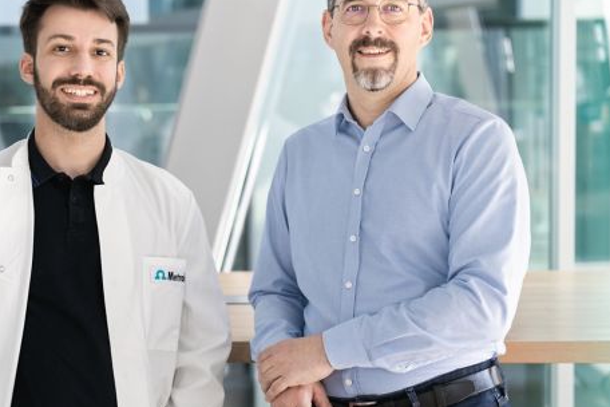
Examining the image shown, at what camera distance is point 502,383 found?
74.2 inches

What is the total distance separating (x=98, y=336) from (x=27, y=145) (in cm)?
37

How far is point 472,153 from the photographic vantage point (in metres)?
1.82

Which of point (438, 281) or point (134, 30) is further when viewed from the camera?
point (134, 30)

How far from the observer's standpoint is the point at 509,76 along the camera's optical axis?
4141 mm

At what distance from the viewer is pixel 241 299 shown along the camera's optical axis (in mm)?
2617

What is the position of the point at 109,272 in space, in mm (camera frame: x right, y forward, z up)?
(-336, 1829, -118)

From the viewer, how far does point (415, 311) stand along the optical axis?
5.71 feet

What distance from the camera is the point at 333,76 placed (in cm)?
419

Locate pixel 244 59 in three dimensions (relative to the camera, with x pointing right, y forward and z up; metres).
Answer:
(-0.20, 3.57, 0.47)

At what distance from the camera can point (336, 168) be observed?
1916 mm

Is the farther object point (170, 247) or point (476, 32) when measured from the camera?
point (476, 32)

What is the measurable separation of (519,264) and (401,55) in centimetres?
41

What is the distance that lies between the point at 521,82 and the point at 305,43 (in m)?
0.83

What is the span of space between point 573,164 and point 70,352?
2.54 m

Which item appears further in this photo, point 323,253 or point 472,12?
point 472,12

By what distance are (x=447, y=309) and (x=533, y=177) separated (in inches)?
97.9

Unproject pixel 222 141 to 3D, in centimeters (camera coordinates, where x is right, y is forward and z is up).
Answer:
(-28, 363, 21)

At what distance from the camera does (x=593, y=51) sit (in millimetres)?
4049

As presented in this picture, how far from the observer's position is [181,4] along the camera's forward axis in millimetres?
4241

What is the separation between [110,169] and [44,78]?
7.9 inches
